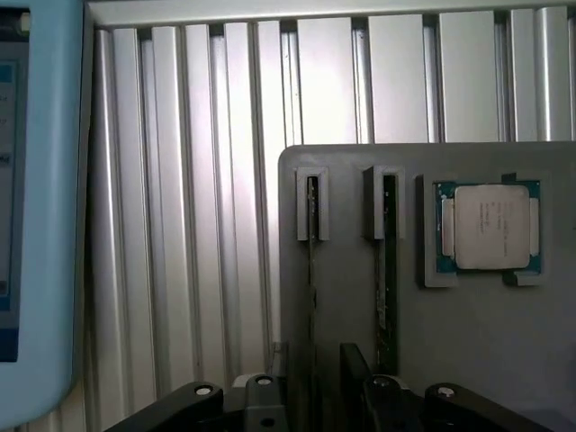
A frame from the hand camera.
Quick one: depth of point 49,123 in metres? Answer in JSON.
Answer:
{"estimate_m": 0.163}
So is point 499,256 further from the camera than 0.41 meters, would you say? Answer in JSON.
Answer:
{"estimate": false}
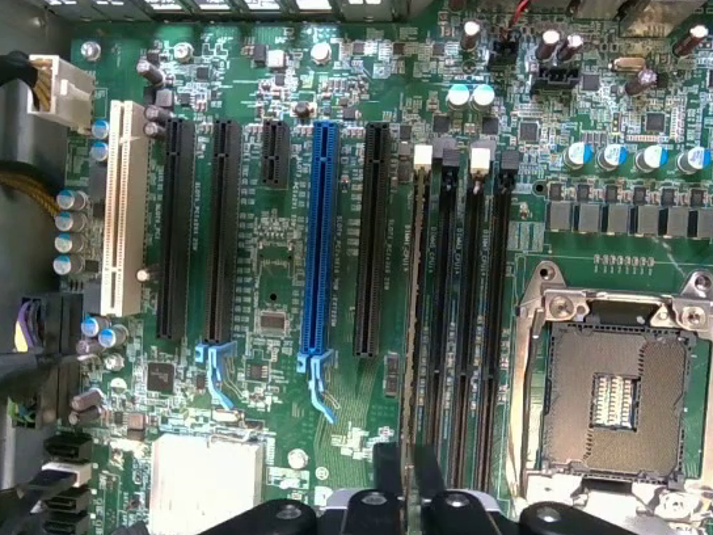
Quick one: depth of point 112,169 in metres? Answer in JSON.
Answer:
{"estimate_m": 0.204}
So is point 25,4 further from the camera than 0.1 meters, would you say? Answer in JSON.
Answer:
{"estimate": true}
